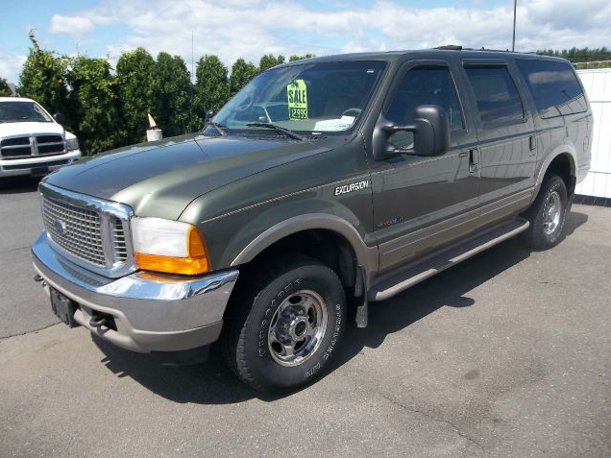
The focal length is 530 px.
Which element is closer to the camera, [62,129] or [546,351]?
[546,351]

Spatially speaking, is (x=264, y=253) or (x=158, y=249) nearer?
(x=158, y=249)

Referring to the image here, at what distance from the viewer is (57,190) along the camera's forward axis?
124 inches

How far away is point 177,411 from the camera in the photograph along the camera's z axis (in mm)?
3092

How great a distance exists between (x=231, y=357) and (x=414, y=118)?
5.94ft

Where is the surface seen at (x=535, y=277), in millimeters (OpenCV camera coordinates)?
(2211, 461, 5070)

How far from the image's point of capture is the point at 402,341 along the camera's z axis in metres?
3.84

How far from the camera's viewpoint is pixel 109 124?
13.5m

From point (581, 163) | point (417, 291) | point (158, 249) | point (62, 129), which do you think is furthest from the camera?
point (62, 129)

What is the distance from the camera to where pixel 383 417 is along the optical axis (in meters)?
2.96

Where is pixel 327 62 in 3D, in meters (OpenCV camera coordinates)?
(0.17, -1.28, 4.06)

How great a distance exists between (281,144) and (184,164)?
2.10 ft

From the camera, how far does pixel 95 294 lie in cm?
271

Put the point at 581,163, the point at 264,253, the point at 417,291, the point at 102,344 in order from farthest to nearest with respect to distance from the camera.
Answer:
1. the point at 581,163
2. the point at 417,291
3. the point at 102,344
4. the point at 264,253

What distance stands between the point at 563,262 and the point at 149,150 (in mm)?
4277

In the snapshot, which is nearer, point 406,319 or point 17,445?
point 17,445

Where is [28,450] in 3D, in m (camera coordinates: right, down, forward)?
(-1.45, 1.16, 2.76)

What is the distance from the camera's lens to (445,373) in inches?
134

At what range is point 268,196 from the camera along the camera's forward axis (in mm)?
2848

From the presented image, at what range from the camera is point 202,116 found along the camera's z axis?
16.2m

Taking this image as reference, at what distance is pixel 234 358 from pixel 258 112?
1955mm

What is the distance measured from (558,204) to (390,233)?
3210mm

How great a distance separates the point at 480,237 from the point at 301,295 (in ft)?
7.26
